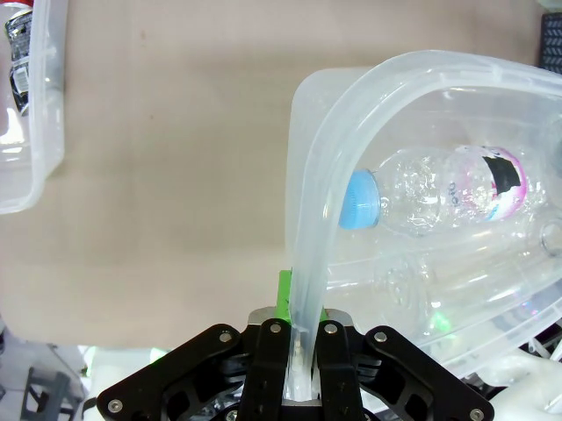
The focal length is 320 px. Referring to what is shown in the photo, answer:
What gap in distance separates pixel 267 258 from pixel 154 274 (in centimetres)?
15.1

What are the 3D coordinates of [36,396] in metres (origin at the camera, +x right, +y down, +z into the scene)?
(-1.710, 1.272, 1.471)

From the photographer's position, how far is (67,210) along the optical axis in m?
0.334

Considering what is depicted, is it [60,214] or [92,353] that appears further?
[92,353]

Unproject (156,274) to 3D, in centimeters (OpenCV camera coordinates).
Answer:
(-16.3, 7.8, 39.1)

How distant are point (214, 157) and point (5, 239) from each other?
330 mm

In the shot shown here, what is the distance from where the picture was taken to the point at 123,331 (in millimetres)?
418

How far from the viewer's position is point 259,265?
412mm

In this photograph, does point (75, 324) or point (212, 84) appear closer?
point (212, 84)

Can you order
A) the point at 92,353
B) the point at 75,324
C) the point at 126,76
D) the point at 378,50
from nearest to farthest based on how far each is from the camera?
1. the point at 126,76
2. the point at 378,50
3. the point at 75,324
4. the point at 92,353

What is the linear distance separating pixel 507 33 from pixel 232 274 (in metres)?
0.543

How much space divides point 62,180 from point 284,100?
280 mm

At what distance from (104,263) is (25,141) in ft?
0.624

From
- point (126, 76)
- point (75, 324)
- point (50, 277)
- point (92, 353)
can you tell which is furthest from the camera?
point (92, 353)

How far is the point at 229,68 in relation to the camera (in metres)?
0.310

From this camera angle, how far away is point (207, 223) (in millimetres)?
376

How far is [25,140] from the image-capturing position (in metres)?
0.288

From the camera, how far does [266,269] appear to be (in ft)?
1.367

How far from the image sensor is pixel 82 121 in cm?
29.9

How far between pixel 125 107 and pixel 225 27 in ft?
0.450

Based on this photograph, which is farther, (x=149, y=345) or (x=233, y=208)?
(x=149, y=345)

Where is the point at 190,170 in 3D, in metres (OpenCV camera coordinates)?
(-0.102, -0.050, 0.347)

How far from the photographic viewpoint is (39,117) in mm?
207
